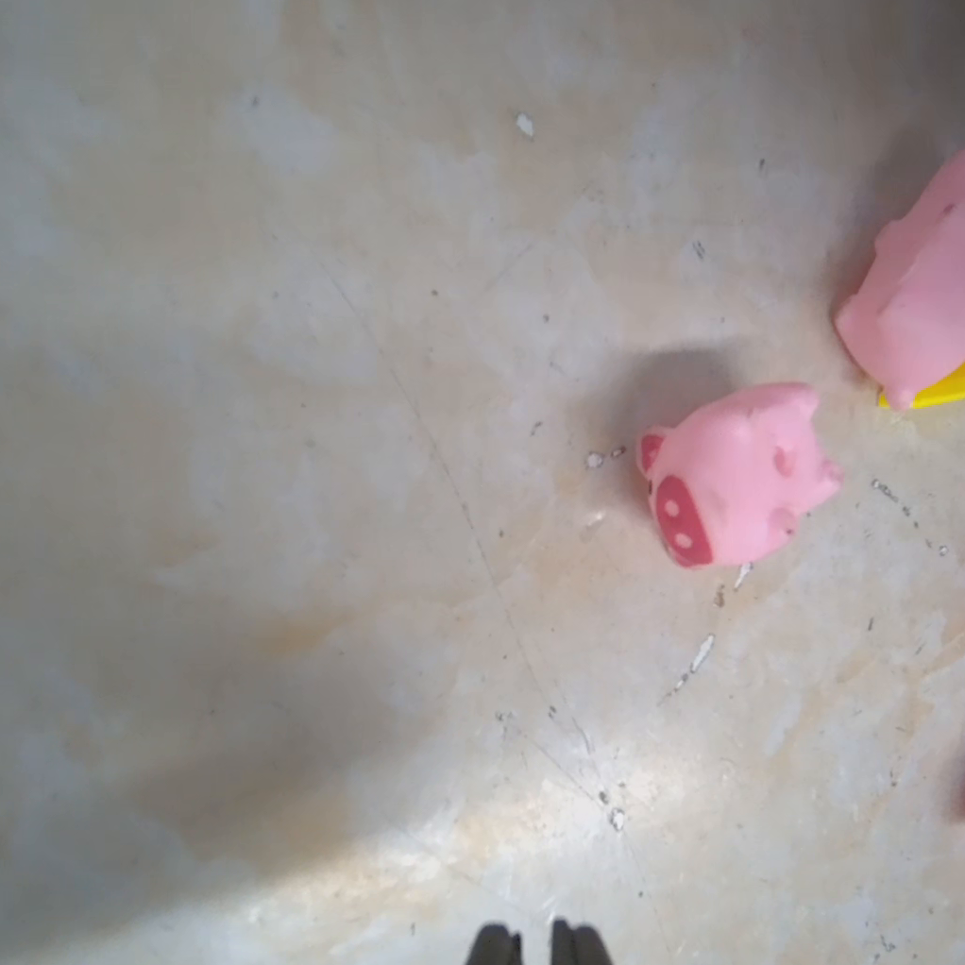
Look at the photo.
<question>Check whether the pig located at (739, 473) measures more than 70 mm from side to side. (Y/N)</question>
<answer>N</answer>
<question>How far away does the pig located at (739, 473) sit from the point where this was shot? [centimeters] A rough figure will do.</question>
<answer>12</answer>
